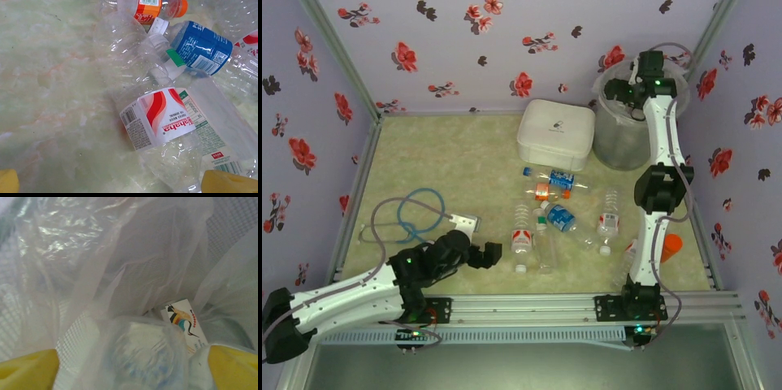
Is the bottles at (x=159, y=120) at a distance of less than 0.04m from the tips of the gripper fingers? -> no
